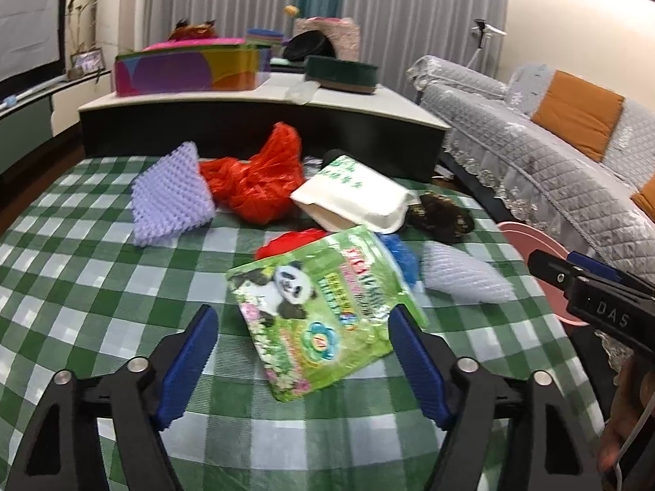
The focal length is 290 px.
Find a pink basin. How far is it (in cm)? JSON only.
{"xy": [526, 238], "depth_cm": 43.7}
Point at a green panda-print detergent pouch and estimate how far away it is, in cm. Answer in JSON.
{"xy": [316, 304], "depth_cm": 19.1}
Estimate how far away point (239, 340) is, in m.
0.186
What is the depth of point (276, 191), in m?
0.270
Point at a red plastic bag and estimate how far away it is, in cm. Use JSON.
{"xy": [293, 240], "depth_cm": 22.5}
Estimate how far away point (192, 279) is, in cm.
22.4
